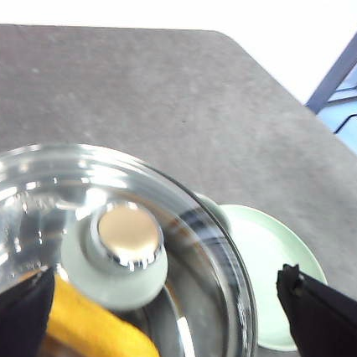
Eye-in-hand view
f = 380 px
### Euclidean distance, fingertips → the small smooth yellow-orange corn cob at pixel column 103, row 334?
~5.9 inches.

